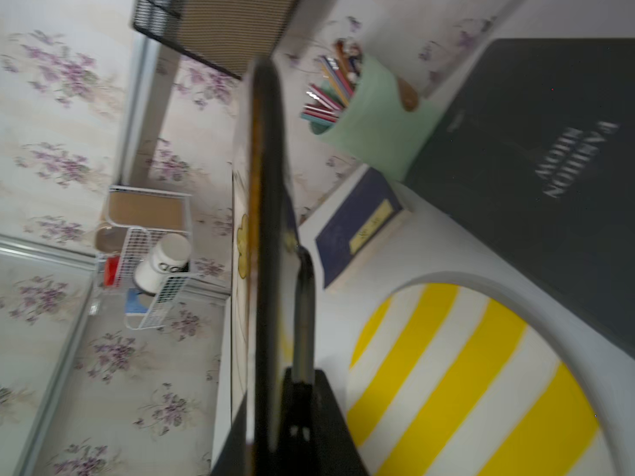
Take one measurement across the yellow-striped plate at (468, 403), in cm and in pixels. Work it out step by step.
Real span ≈ 24.7 cm
Opposite edges: (348, 381), (576, 381)
Apparent span = 576 - 348 = 228 px
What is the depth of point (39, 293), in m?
0.758
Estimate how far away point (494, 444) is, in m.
0.247
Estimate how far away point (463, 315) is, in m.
0.298
